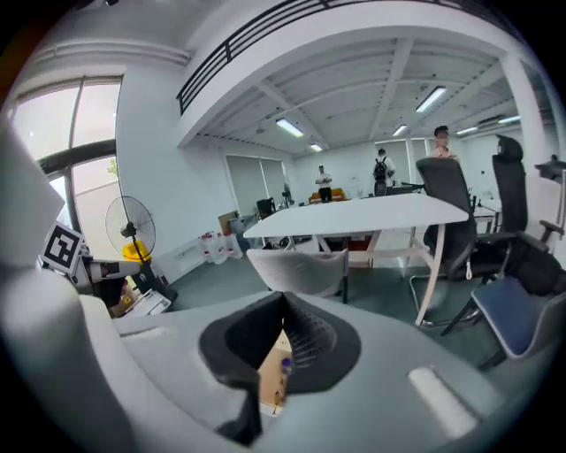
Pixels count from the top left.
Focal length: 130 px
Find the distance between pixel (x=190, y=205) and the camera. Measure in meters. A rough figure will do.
Roughly 2.4 m.
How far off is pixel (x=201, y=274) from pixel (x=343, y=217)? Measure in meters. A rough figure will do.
Roughly 2.3 m.
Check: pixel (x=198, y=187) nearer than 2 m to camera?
No.
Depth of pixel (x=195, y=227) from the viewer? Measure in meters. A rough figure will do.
Roughly 2.5 m.
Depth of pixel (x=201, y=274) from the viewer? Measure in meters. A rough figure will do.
Roughly 2.0 m.
